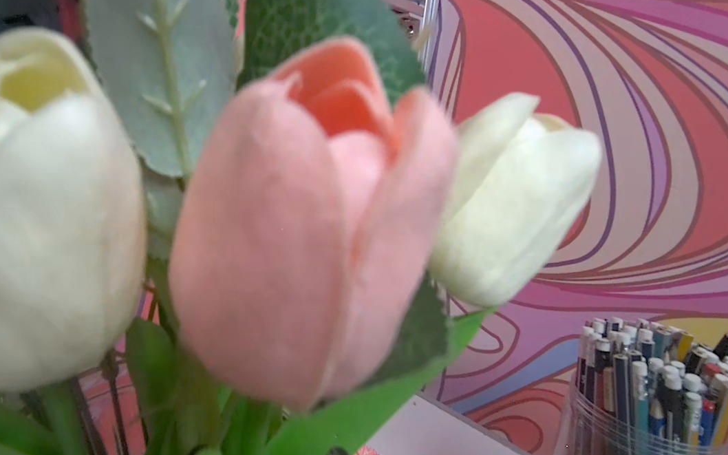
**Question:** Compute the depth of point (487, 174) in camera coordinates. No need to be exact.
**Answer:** Seen from the camera, point (487, 174) lies at a depth of 0.10 m.

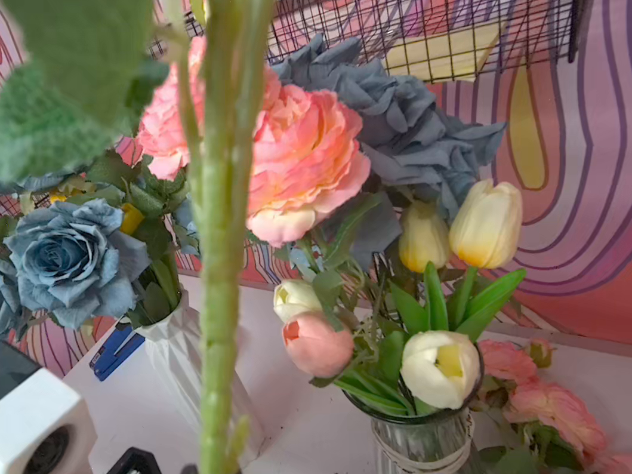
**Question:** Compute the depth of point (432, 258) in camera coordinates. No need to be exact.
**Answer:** Seen from the camera, point (432, 258) lies at a depth of 0.29 m.

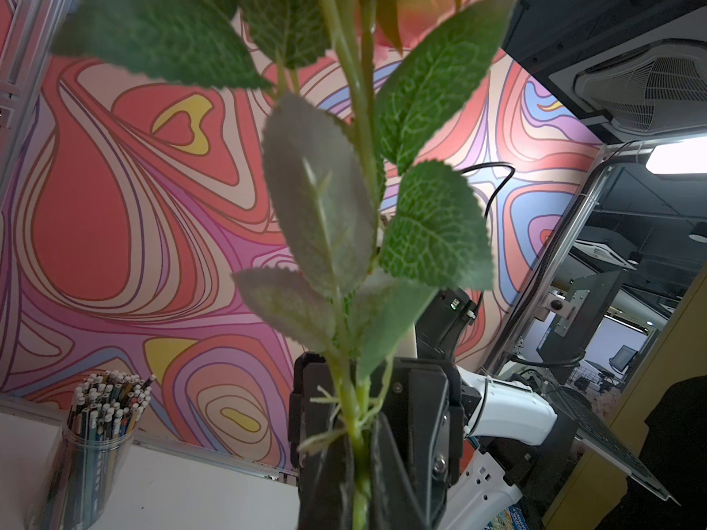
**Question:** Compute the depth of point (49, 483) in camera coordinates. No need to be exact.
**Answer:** Seen from the camera, point (49, 483) lies at a depth of 0.38 m.

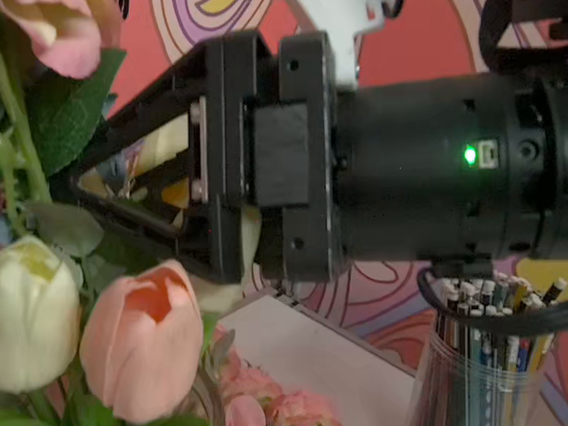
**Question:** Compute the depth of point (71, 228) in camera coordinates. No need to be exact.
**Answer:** Seen from the camera, point (71, 228) lies at a depth of 0.14 m.

